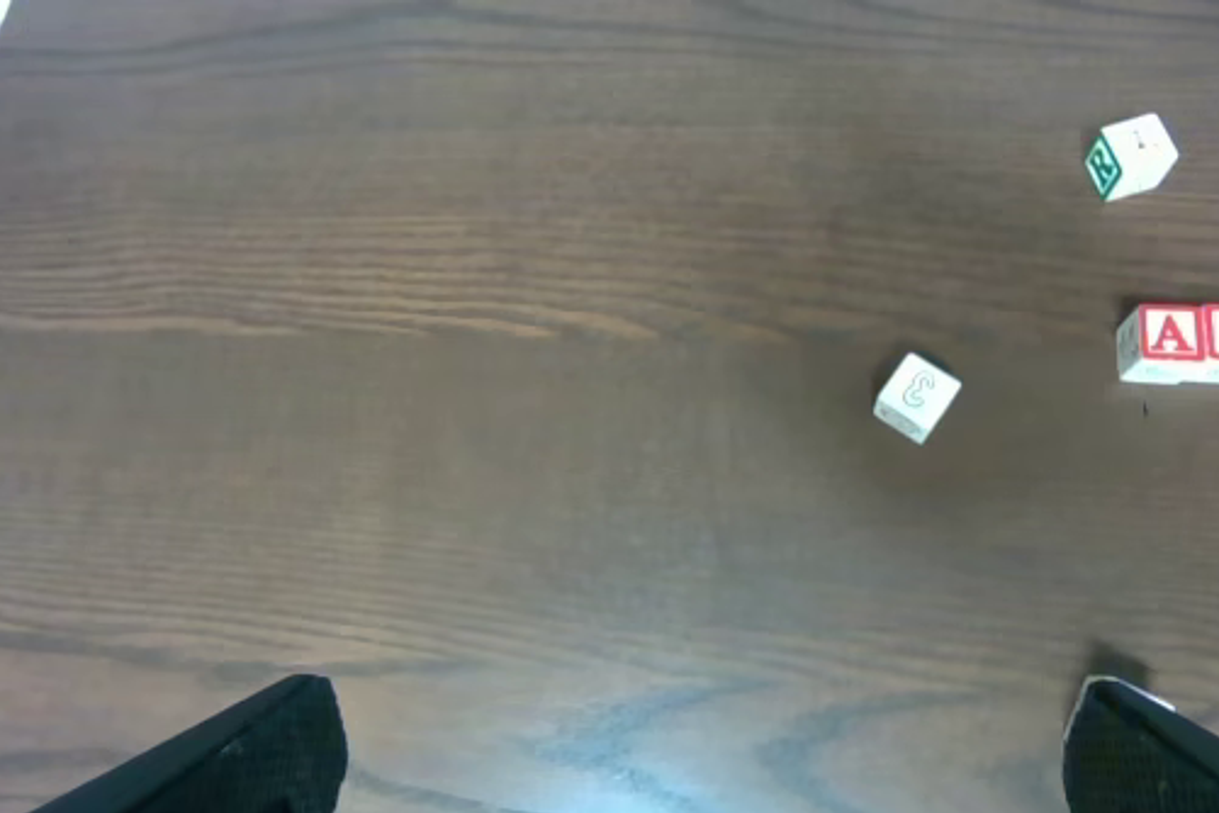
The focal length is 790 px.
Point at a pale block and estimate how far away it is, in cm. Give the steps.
Position in the image: (920, 390)
Edges: (895, 427), (936, 366)
Span in pixels = sqrt((936 - 895)^2 + (427 - 366)^2) = 73 px
True span ≈ 3.6 cm
Distance = focal length * true span / span in pixels = 790 * 3.6 / 73 = 39.0 cm
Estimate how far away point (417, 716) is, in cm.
40.1
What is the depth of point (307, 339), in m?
0.471
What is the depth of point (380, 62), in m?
0.526
